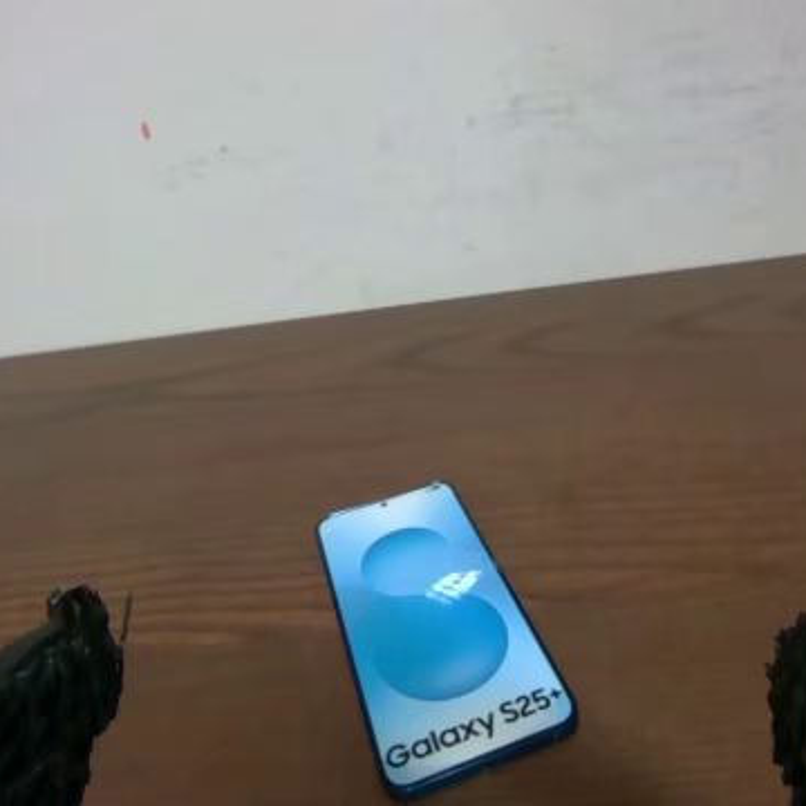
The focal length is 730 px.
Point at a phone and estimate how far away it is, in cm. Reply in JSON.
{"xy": [466, 695], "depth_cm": 27.2}
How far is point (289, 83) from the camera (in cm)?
52.8
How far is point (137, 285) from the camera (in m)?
0.596
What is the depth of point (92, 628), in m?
0.096
